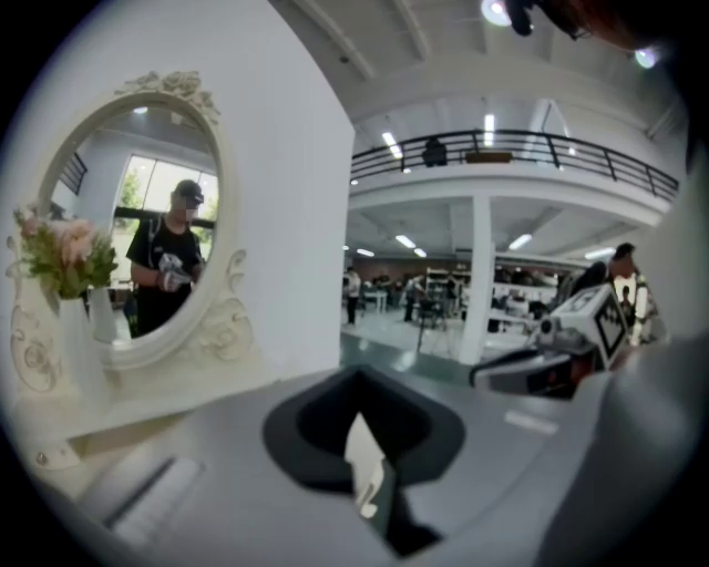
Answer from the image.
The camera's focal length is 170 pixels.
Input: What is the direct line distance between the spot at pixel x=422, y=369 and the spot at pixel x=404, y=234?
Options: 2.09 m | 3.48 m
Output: 3.48 m
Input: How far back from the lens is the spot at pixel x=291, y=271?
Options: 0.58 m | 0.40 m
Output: 0.58 m
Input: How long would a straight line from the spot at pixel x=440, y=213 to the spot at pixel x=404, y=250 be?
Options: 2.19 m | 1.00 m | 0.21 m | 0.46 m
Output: 2.19 m
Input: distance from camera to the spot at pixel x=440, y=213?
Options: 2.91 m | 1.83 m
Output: 2.91 m
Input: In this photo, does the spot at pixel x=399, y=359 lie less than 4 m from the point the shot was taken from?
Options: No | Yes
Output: Yes
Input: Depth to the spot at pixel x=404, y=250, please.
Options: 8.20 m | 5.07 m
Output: 5.07 m
